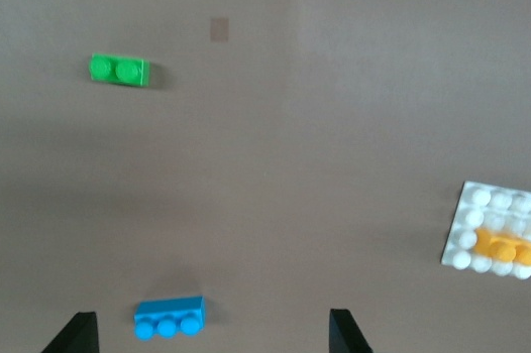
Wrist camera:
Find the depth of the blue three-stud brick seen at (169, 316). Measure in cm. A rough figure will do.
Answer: The depth is 55 centimetres.
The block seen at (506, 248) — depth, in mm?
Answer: It's about 531 millimetres away.
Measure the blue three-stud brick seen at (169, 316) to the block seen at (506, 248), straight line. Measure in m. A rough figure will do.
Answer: Somewhere around 0.47 metres.
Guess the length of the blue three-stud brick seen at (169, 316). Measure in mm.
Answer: My estimate is 97 millimetres.
